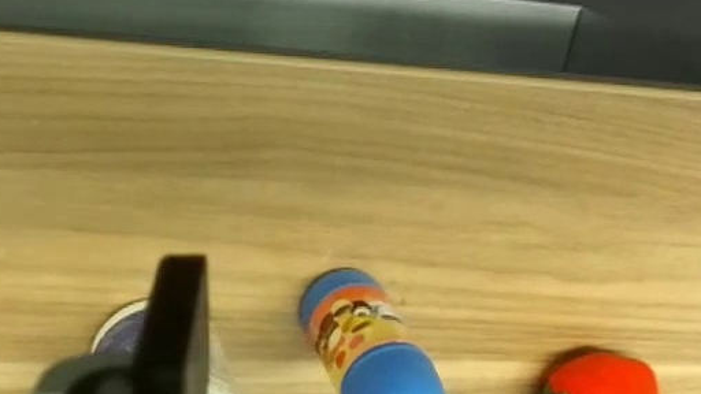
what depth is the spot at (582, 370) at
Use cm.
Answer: 41.3
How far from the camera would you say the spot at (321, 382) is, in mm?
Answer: 395
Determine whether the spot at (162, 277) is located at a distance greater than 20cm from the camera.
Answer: no
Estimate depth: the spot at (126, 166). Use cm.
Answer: 32.9
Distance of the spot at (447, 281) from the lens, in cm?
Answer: 39.3
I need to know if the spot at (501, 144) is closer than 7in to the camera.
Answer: no
